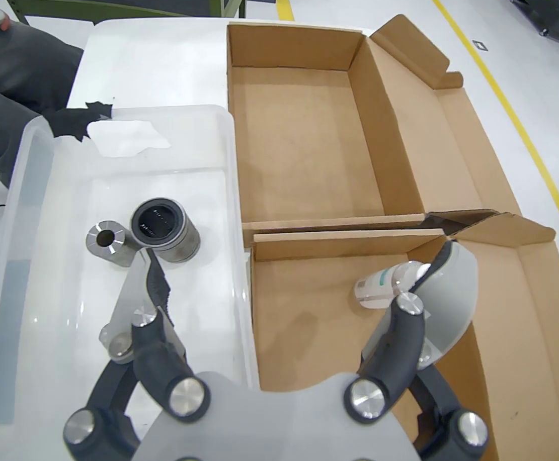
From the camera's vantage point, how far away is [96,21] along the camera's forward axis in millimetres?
676

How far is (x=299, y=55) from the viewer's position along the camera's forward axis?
15.30 inches

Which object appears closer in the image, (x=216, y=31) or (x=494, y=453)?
(x=494, y=453)

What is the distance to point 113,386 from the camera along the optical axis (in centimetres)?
7.4

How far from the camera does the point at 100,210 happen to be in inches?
11.87

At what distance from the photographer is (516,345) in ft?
0.832

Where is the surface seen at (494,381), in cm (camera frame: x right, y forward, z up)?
(21.3, 21.3, -15.1)

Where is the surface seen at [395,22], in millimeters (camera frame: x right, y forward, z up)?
(178, 348, 322)

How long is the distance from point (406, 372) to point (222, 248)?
0.258 metres

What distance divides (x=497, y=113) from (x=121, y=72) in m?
1.992

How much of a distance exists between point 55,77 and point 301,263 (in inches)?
25.64

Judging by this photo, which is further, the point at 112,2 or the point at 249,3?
the point at 249,3

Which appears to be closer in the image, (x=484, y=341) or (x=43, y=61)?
(x=484, y=341)

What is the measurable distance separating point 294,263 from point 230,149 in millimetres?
149

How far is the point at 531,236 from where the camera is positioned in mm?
306

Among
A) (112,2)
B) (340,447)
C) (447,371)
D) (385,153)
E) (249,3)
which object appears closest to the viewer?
(340,447)

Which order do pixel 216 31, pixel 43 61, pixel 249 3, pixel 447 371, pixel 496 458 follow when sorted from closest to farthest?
pixel 496 458, pixel 447 371, pixel 216 31, pixel 43 61, pixel 249 3

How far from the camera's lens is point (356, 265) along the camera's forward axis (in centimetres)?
30.2

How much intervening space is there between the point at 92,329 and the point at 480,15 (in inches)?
129.66

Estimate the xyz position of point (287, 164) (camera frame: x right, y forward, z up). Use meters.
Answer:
(0.009, 0.344, 0.093)

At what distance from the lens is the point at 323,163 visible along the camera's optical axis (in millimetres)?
350

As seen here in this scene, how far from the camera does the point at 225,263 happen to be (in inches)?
11.54

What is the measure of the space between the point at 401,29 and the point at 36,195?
1.749ft
